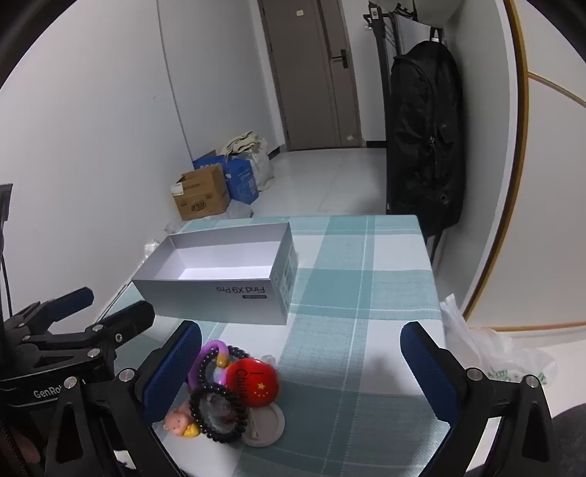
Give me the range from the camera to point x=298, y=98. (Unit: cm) Point x=298, y=98 sits about 219 centimetres away.
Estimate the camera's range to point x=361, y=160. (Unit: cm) 192 centimetres, roughly.
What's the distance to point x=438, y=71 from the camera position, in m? Estimated at 0.30 metres.
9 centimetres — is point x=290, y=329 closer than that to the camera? no
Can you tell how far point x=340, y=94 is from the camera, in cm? 204 centimetres from the camera.
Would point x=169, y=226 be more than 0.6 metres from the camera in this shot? yes
